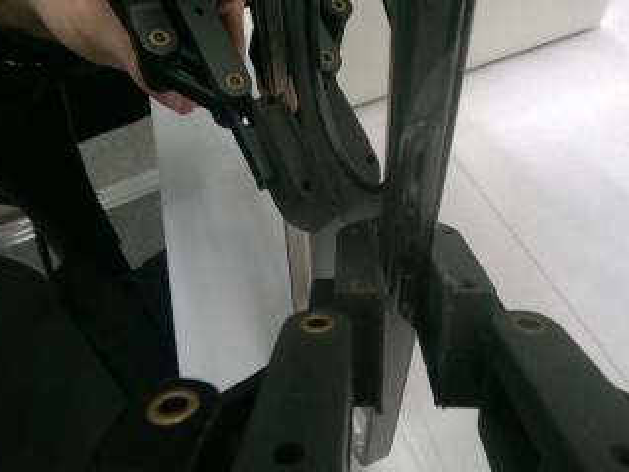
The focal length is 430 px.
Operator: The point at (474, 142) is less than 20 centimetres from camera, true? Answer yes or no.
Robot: No
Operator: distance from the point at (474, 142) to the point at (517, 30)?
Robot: 10.1 centimetres
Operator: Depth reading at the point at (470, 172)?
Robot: 27.1 centimetres
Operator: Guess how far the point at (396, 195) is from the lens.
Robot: 7.7 centimetres
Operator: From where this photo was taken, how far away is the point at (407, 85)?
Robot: 6.4 centimetres
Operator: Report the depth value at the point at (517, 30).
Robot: 30.5 centimetres
